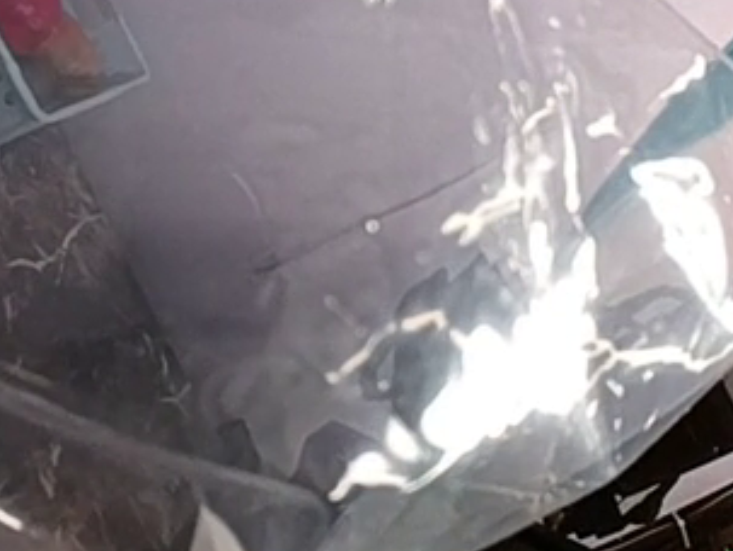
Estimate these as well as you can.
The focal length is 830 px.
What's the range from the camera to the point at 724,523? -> ~0.780 m
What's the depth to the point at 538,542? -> ~0.234 m
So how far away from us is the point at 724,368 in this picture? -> ~0.263 m
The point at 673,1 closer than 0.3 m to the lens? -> no
